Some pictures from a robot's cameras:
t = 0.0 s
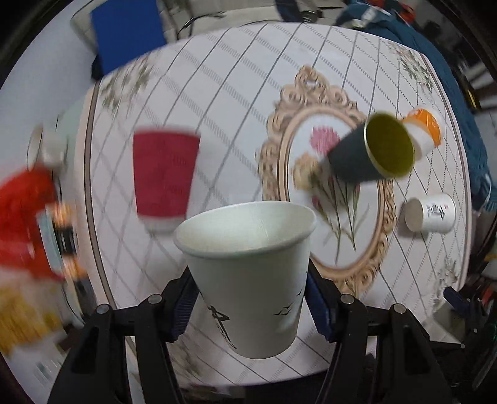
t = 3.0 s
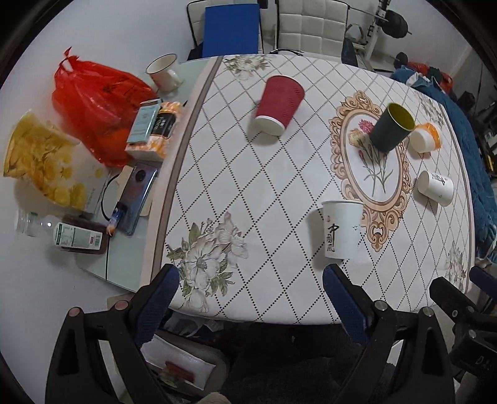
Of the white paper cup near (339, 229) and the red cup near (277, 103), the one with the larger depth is the red cup.
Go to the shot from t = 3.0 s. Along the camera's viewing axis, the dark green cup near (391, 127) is 10.6 inches out.
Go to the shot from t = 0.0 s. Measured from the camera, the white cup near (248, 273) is 2.8 inches away.
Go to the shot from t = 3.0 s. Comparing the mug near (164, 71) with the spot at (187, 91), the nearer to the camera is the mug near (164, 71).
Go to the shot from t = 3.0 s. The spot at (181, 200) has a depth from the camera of 14.5 inches.
